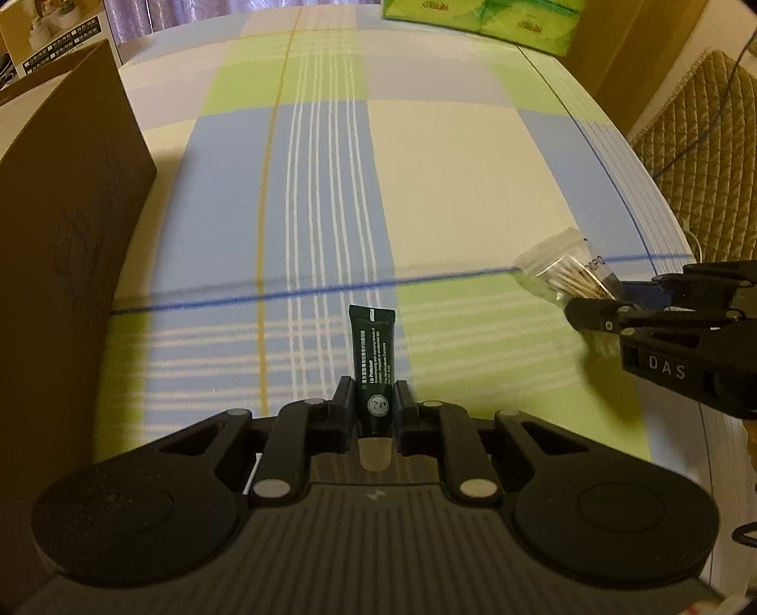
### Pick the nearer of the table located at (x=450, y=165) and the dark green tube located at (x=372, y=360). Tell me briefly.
The closer one is the dark green tube.

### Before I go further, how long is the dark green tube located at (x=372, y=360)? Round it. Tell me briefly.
around 5 cm

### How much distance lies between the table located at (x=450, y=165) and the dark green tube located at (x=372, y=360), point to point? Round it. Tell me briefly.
It's about 16 cm.

